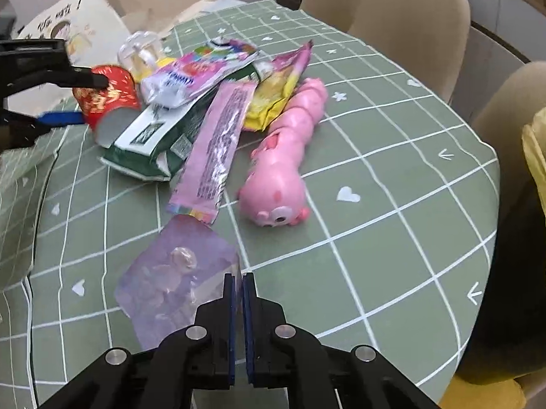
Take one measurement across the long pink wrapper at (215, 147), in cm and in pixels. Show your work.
Real size ≈ 2.9 cm
Edges: (194, 140), (234, 153)
Size in pixels = √((234 − 194)² + (153 − 140)²) = 42 px
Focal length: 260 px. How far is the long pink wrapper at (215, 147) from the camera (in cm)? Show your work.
Distance = focal length × real size ÷ size in pixels = 260 × 2.9 ÷ 42 = 18.0 cm
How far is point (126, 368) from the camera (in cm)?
6.0
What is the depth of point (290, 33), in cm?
30.5
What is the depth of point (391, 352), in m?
0.101
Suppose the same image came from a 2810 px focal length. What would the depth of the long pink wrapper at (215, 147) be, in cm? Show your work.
Distance = focal length × real size ÷ size in pixels = 2810 × 2.9 ÷ 42 = 194.0 cm
